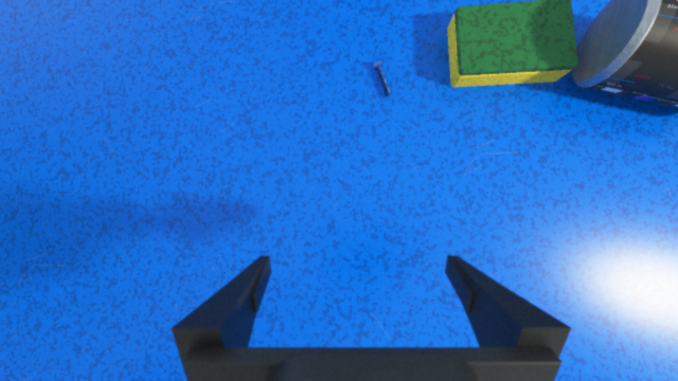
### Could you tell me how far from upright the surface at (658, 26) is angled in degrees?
66

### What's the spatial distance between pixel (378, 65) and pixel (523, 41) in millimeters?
120

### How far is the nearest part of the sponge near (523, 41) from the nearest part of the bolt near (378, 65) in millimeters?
56

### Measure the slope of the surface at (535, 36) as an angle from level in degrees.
0

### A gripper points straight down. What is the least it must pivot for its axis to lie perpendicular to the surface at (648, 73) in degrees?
66

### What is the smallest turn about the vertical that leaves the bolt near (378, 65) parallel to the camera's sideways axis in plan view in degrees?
72

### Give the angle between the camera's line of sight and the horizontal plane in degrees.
83

